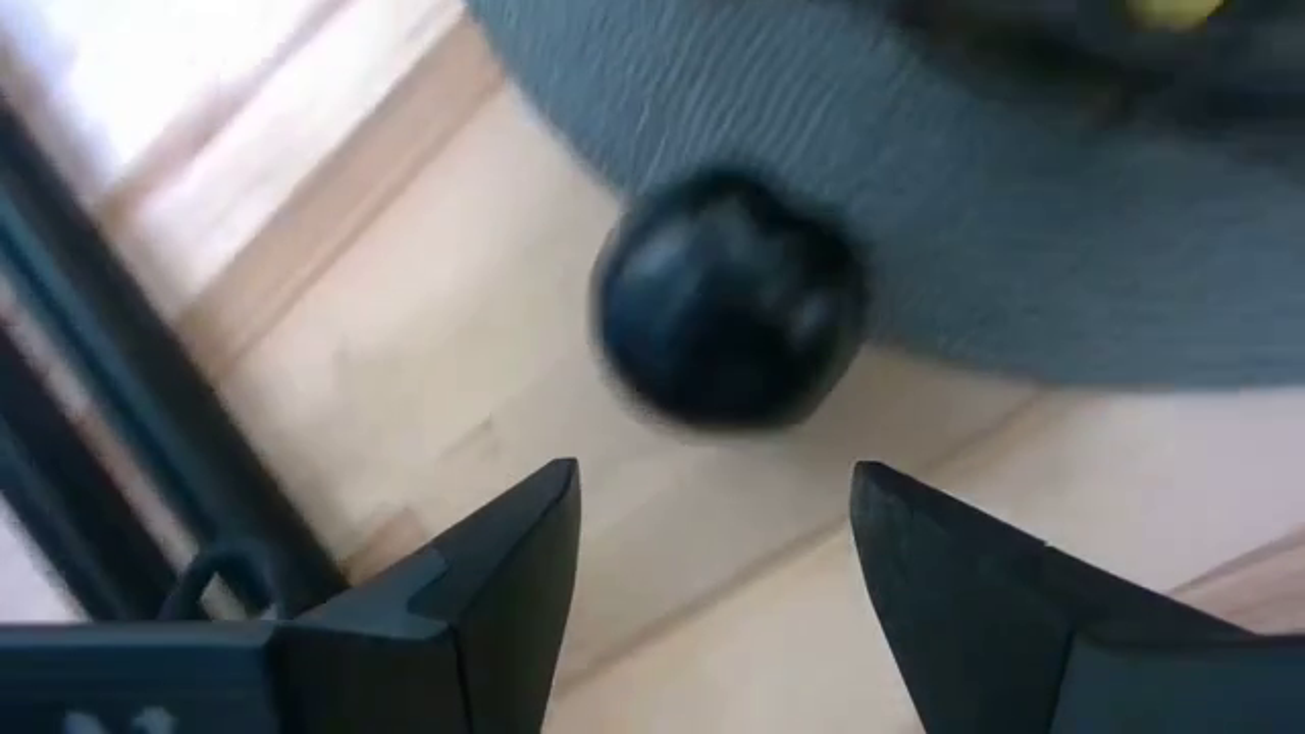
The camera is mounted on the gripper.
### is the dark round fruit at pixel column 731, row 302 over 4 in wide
no

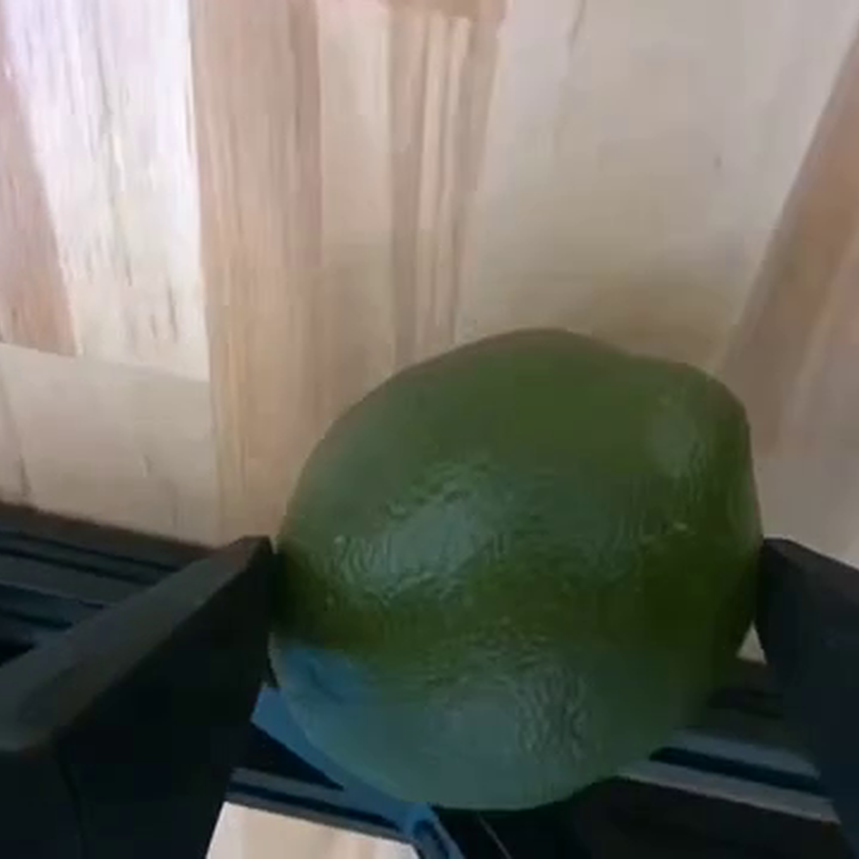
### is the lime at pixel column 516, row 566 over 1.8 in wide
yes

